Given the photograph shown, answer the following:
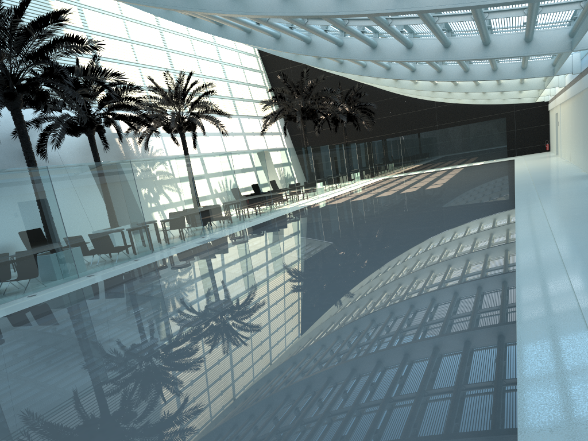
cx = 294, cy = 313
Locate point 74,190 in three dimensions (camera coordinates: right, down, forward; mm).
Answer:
(-5298, -2961, 12077)

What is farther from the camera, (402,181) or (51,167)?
(402,181)

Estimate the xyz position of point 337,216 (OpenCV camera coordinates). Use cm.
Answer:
(143, -319, 1646)

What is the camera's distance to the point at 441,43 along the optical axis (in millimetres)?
12359

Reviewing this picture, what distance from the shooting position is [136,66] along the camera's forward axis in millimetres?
25518

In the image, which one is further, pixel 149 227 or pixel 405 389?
pixel 149 227

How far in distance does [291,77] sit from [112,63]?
1854cm

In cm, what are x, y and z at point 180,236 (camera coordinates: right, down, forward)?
(-358, -244, 1581)

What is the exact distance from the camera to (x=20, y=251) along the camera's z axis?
1071cm

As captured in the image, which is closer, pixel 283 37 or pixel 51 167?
pixel 51 167

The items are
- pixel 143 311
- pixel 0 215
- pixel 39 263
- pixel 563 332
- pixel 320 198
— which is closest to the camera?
pixel 563 332

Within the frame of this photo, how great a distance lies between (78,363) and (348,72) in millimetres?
17812

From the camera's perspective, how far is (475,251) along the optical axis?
8.07 m

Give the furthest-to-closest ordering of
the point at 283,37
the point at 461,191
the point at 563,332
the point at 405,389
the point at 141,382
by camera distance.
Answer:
the point at 461,191
the point at 283,37
the point at 141,382
the point at 563,332
the point at 405,389

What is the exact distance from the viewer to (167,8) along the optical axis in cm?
911

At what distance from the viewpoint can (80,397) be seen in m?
4.76

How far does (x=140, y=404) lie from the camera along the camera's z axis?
14.3ft

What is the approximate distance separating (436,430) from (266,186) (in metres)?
19.3

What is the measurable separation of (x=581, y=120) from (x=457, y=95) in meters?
12.9

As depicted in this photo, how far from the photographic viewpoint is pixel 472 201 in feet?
47.7

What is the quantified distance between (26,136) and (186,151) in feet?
39.2

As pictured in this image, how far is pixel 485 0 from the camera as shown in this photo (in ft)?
23.8

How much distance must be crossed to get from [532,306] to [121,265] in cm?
1068
